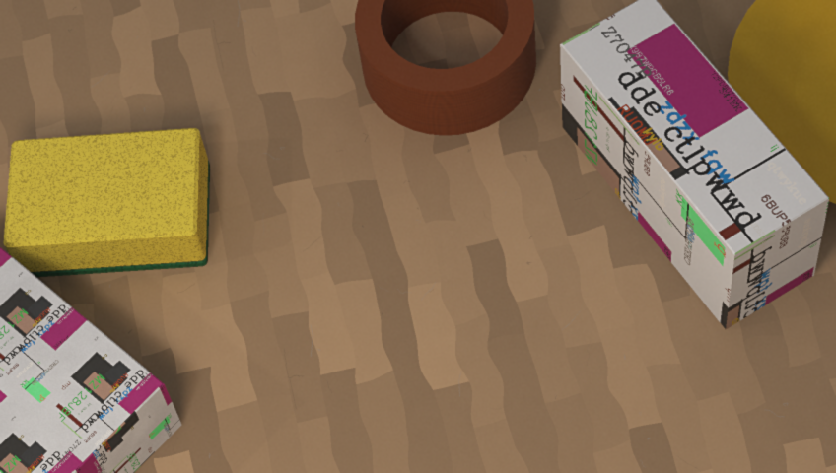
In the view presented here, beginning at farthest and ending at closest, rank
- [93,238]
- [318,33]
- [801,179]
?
[318,33]
[93,238]
[801,179]

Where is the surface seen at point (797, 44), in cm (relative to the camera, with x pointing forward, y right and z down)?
(121.4, 22.9, -11.6)

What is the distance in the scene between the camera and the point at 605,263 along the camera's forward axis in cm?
115.8

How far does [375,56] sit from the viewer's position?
1.184 metres

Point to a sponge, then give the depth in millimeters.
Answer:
(108, 203), 1157 millimeters

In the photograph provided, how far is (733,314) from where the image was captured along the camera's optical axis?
112.0 cm

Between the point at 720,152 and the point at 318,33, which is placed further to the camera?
the point at 318,33

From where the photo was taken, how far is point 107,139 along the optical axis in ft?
3.868

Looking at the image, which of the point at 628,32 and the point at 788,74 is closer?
the point at 628,32

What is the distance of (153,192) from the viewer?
1.158 metres

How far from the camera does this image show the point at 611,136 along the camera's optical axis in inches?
44.62

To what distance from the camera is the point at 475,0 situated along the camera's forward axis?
1.237 meters

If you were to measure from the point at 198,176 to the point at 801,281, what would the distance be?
349 millimetres

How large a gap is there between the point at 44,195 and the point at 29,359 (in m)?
0.114

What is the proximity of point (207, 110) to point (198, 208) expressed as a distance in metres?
0.097

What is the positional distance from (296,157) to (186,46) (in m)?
0.111

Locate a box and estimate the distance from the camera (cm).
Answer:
(691,161), 108.6 cm

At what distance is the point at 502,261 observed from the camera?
3.819 feet

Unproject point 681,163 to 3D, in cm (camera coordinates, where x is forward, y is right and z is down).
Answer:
(108.5, 14.2, -4.0)
